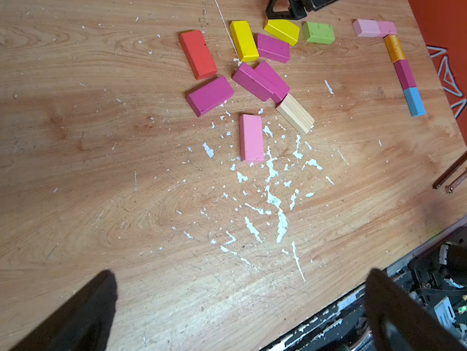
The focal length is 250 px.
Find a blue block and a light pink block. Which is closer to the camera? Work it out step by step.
Blue block: pixel (412, 95), depth: about 51.5 cm
Light pink block: pixel (249, 121), depth: about 34.1 cm
Comparison: 34.1 < 51.5
Closer: light pink block
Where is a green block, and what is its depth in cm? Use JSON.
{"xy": [319, 33], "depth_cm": 43.9}
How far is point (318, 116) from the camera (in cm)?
41.2
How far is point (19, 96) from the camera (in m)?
0.253
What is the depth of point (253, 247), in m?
0.312
